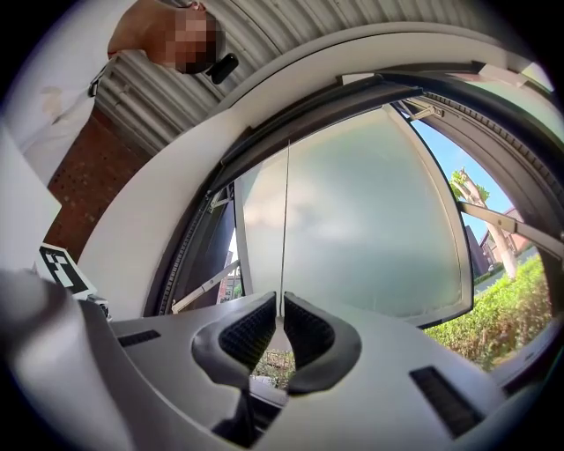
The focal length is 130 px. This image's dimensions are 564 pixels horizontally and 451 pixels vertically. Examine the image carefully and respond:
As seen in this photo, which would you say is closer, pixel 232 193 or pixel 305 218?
pixel 305 218

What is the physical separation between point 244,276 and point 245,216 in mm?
281

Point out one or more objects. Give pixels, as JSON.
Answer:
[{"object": "thin pull cord", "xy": [285, 230]}]

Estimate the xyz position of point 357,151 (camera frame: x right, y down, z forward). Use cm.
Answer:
(27.7, -27.8, 41.1)

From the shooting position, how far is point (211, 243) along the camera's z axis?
0.508 meters

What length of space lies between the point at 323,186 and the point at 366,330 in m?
0.494

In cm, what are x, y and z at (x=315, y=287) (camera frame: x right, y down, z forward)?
(11.1, 20.2, 41.4)

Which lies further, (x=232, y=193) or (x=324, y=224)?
(x=232, y=193)

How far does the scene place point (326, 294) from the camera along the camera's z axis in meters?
0.390

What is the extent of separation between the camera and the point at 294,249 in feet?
1.577

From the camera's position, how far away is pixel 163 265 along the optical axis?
1.132 ft

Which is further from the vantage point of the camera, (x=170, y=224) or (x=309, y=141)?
(x=309, y=141)

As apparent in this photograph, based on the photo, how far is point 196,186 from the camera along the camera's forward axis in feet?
1.826

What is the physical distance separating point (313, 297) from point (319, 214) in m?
0.284

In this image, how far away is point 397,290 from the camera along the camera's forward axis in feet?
0.934

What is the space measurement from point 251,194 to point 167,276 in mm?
490

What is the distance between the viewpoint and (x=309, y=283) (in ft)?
1.402

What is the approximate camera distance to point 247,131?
1063 millimetres
